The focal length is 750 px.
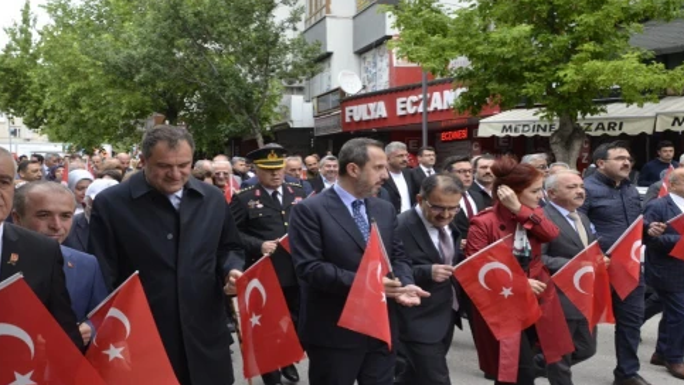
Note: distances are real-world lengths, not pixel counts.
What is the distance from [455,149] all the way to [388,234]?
17.2 metres

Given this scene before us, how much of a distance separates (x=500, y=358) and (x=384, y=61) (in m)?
20.4

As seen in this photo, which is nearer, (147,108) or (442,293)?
(442,293)

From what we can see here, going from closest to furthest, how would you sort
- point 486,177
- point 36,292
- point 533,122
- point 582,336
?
1. point 36,292
2. point 582,336
3. point 486,177
4. point 533,122

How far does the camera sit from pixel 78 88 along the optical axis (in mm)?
28619

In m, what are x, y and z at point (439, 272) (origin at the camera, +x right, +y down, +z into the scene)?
(0.57, 0.47, 4.41)

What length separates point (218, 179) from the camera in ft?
28.2

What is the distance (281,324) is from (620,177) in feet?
10.9

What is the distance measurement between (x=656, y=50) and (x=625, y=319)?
30.6 ft

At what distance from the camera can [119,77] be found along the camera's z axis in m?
22.6

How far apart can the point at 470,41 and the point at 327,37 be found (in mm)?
14958

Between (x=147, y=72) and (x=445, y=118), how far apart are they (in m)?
8.26

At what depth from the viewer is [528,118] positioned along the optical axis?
15711 mm

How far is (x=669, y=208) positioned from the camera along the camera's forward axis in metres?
6.53

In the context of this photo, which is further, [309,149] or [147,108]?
[309,149]

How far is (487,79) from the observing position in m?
12.9

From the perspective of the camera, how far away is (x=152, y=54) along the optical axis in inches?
812

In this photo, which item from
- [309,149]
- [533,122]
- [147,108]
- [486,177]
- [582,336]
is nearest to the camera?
[582,336]

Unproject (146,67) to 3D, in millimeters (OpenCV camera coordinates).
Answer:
(-5459, -3500, 21035)

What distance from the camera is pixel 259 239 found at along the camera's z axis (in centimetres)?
669

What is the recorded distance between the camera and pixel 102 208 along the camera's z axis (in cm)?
371

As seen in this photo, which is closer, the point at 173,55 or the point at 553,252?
the point at 553,252

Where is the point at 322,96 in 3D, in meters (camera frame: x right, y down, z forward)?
(-0.71, -3.42, 27.06)
